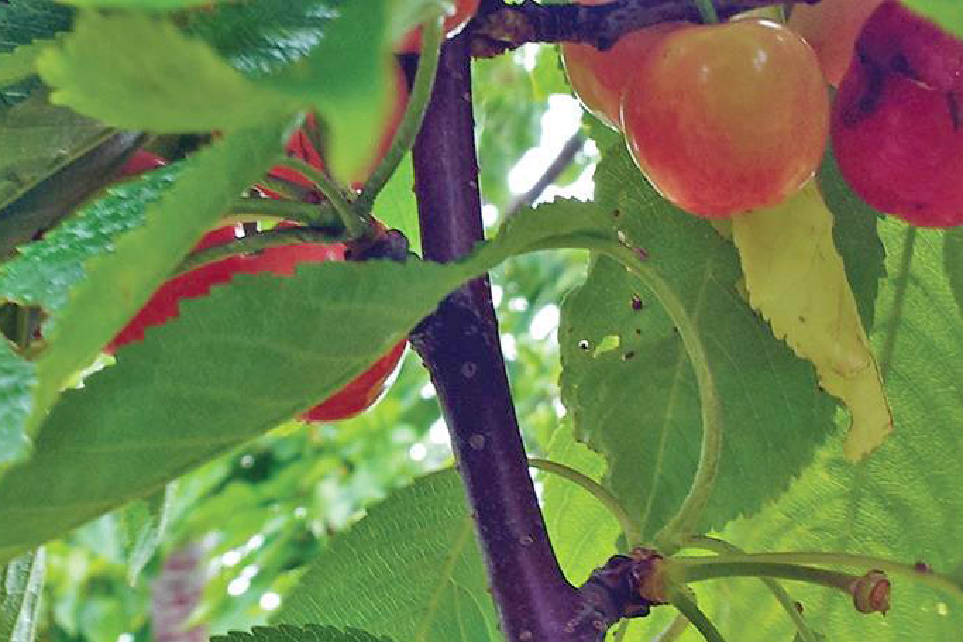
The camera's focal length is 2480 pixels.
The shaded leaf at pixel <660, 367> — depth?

I'd say 10.5 inches.

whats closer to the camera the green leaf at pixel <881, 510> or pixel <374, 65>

It's pixel <374, 65>.

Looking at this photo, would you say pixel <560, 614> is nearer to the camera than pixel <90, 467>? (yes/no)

no

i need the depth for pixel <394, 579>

Approximately 11.1 inches.

